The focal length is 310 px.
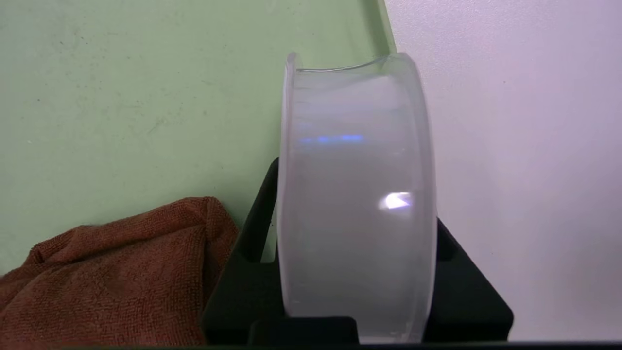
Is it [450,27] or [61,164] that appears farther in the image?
[61,164]

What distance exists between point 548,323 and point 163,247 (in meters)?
0.228

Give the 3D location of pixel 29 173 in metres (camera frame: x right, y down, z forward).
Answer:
(-0.156, 0.000, 0.174)

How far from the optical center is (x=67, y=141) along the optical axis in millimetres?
166

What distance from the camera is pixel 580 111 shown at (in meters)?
0.152

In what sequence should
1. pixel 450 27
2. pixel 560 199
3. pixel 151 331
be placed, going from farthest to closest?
pixel 560 199, pixel 450 27, pixel 151 331

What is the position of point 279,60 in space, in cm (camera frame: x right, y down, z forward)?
(-1.4, -5.4, 14.9)

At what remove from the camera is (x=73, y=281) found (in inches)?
5.36

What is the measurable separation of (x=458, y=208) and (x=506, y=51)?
81mm

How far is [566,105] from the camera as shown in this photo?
15.1cm

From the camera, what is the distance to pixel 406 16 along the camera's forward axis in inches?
5.61

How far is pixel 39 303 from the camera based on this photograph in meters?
0.133

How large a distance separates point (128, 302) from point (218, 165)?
0.074 m

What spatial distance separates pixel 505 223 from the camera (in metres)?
0.172

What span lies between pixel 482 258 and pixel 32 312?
0.224 metres

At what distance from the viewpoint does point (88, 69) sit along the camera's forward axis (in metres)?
0.154

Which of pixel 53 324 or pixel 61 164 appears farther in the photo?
pixel 61 164

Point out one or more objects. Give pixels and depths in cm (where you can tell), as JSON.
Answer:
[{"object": "brown cloth", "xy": [106, 272], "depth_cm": 13.7}, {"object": "roll", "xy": [354, 195]}]
